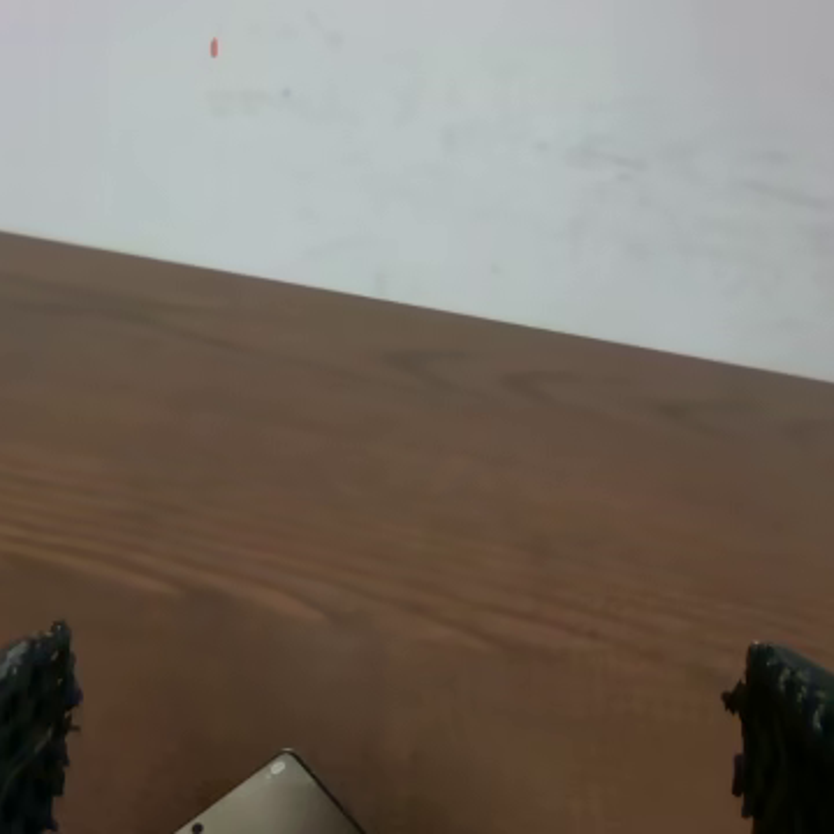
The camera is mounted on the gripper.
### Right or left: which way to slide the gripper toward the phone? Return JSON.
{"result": "left"}

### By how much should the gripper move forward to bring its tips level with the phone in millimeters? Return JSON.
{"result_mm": 95}

